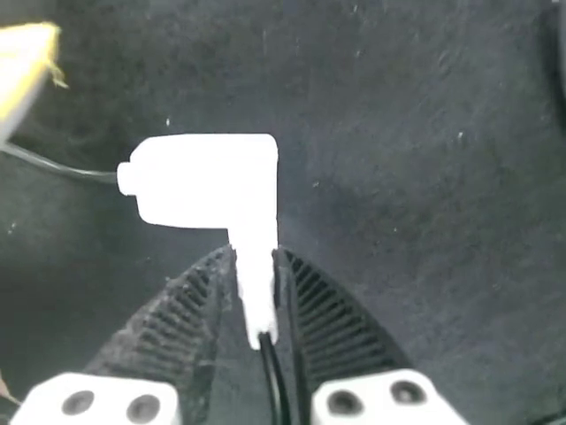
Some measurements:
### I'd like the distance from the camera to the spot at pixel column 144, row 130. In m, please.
Somewhere near 0.143 meters.

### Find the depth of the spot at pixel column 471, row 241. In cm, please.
Roughly 15.6 centimeters from the viewpoint.

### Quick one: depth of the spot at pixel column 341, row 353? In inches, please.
The depth is 3.4 inches.

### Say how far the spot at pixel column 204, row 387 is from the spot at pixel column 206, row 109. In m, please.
The distance is about 0.088 meters.

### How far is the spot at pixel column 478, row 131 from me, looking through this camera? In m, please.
The camera is 0.138 meters from the spot at pixel column 478, row 131.

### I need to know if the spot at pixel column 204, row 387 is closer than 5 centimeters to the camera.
no

